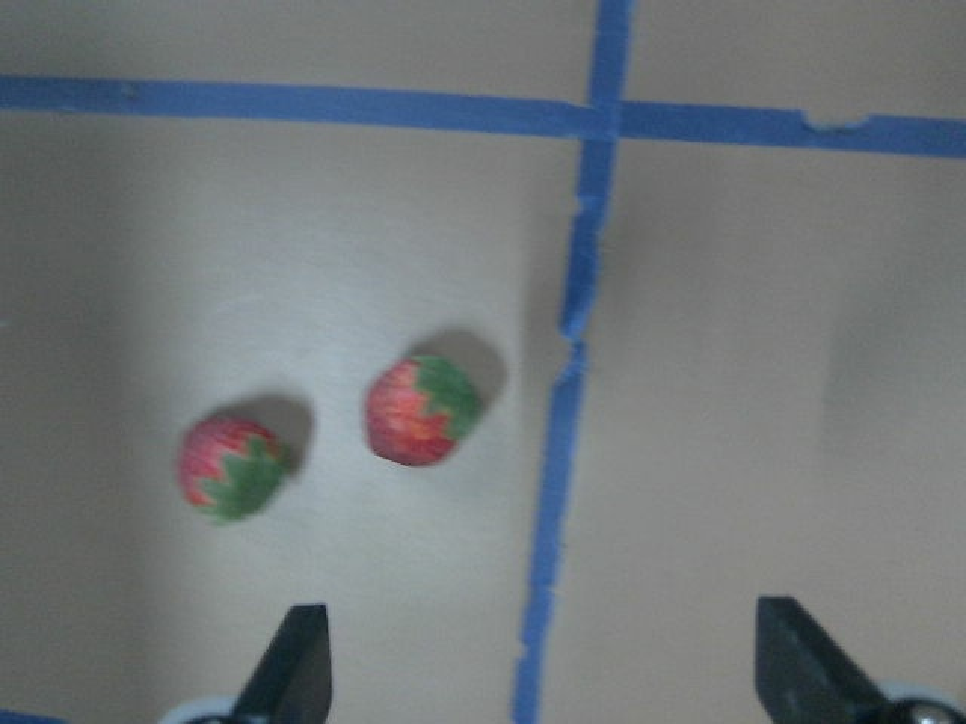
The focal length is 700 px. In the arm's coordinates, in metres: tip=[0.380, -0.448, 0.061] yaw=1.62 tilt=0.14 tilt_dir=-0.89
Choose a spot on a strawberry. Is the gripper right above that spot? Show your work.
Strawberry: pixel (420, 403)
Where the gripper would land: (547, 507)
Offset right in the picture ≈ -0.033 m
Offset up in the picture ≈ 0.042 m
Picture right, in the arm's axes = (cos(yaw), sin(yaw)) = (cos(1.62), sin(1.62)) = (-0.049, 0.999)
Picture up, in the arm's axes = (-sin(yaw), cos(yaw)) = (-0.999, -0.049)
Move = offset right × picture right + offset up × picture up = -0.033 × (-0.049, 0.999) + 0.042 × (-0.999, -0.049) = (-0.040, -0.035) m
Target = tip + move = (0.380, -0.448) + (-0.040, -0.035) = (0.340, -0.483) m
Length of the move = √((-0.040)² + (-0.035)²) = 0.053 m
Lined up (within 0.02 m)? 0.053 ≥ 0.02, so no
